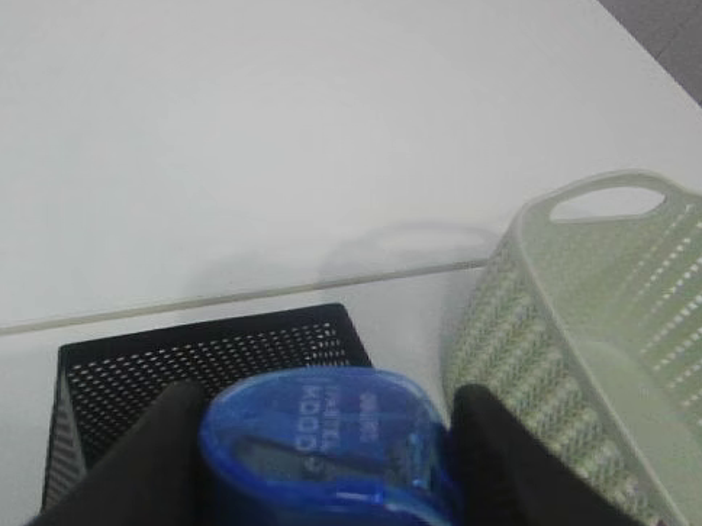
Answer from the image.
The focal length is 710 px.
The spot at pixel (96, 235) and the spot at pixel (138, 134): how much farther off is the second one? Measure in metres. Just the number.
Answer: 0.050
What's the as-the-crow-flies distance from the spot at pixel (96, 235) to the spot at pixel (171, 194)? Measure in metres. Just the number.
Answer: 0.045
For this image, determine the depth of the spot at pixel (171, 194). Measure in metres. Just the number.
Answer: 0.337
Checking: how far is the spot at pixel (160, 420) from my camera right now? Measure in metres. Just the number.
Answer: 0.102
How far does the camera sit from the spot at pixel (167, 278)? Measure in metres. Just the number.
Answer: 0.304
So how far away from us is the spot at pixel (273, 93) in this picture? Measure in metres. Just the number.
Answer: 0.420
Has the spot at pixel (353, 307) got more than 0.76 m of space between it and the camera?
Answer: no
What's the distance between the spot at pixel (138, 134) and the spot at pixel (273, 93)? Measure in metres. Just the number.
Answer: 0.096
